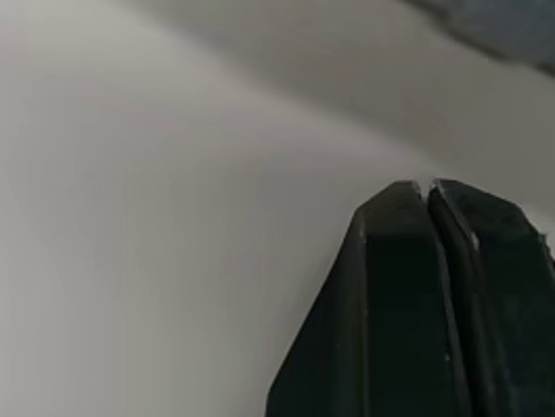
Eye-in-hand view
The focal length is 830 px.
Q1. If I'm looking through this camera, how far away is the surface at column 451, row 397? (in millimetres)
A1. 61 millimetres

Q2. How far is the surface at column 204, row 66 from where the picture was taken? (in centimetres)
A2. 9.7 centimetres

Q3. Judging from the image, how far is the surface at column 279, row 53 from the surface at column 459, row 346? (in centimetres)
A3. 4.6 centimetres

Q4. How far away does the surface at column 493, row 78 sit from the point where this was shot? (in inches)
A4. 4.0 inches

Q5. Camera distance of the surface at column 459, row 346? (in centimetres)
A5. 6.6 centimetres

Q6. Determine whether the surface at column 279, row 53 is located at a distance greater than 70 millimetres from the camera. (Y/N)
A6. Y

